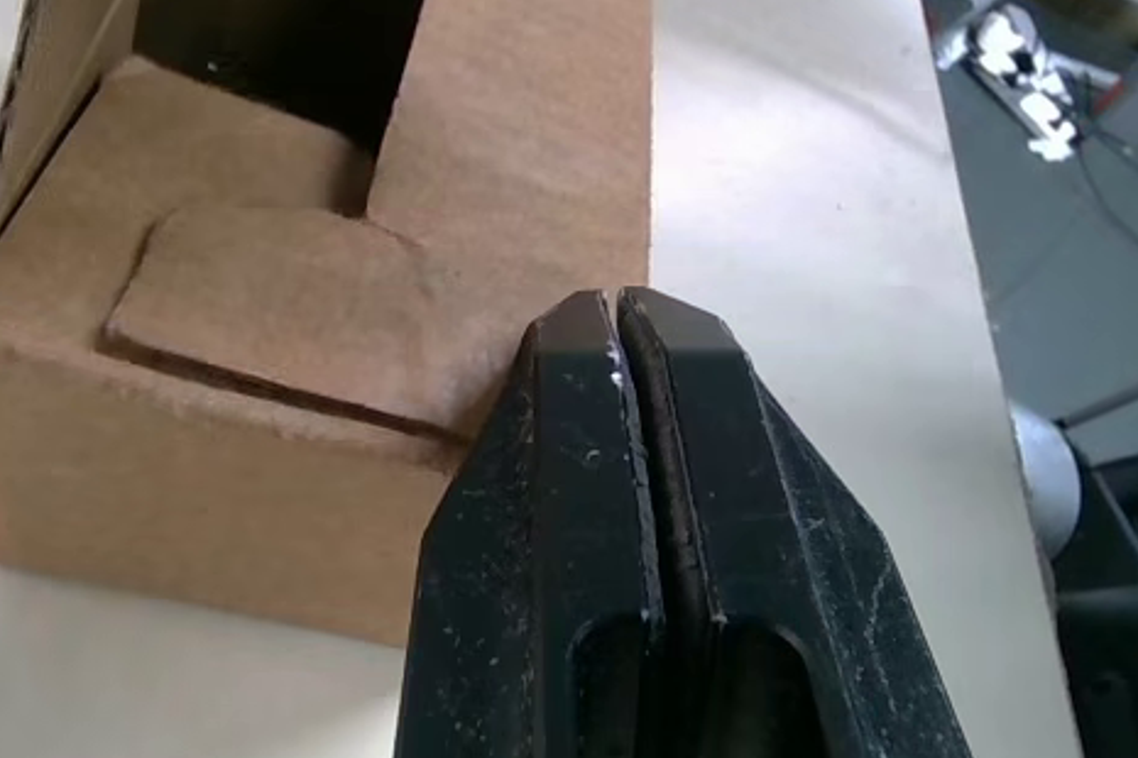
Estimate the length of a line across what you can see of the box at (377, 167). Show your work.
Physical size ≈ 6.7 cm
Edges: (13, 66), (647, 242)
Size in the image = √((647 − 13)² + (242 − 66)²) = 658 px
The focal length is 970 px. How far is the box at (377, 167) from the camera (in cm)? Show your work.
Distance from the camera = focal length × physical size ÷ size in the image = 970 × 6.7 ÷ 658 = 9.9 cm
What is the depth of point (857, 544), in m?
0.06
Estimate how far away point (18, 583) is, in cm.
11.4
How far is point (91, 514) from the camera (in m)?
0.10
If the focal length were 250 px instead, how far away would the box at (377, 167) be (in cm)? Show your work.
Distance from the camera = focal length × physical size ÷ size in the image = 250 × 6.7 ÷ 658 = 2.5 cm
